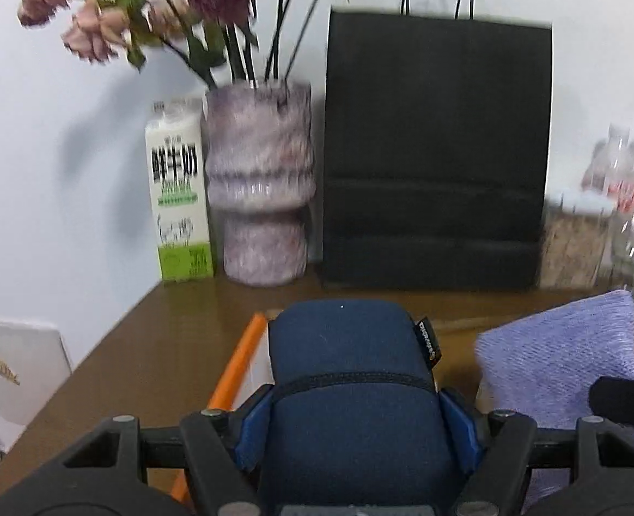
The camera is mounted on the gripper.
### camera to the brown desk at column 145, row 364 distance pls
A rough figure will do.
35 centimetres.

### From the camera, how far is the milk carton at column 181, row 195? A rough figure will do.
50 centimetres.

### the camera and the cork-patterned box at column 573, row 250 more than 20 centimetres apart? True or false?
True.

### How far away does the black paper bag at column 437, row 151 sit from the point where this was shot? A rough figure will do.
43 centimetres.

